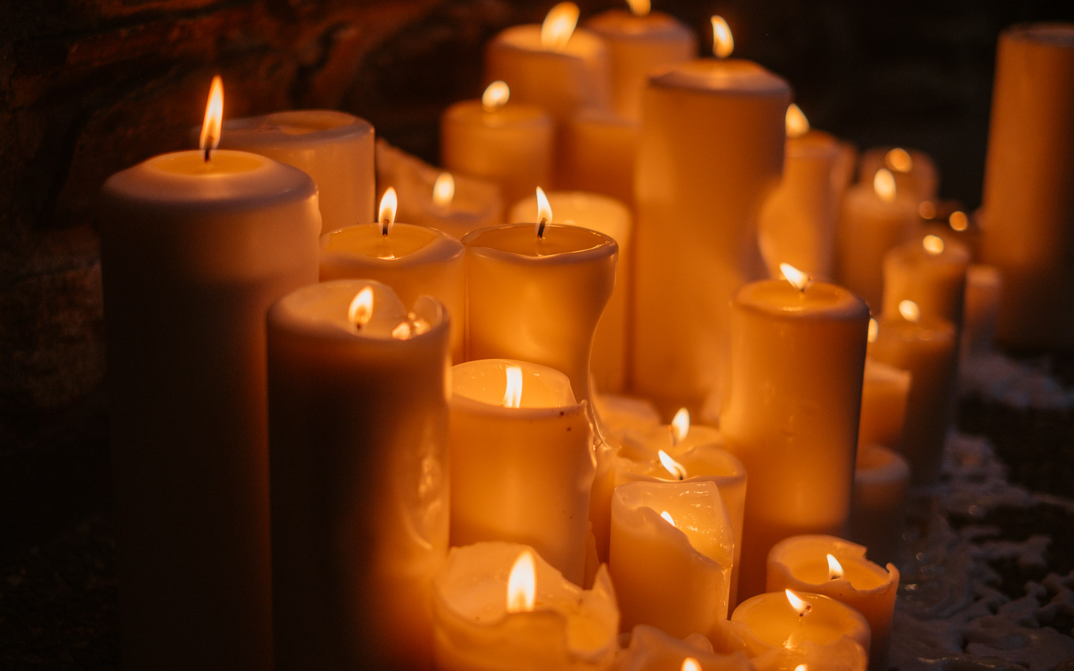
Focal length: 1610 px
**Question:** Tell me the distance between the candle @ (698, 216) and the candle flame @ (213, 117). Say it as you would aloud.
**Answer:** twenty-five centimetres

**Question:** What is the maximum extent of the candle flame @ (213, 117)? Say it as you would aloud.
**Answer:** three centimetres

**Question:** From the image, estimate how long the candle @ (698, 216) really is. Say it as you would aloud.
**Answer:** eighteen centimetres

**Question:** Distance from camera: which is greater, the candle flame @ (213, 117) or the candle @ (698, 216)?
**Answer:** the candle

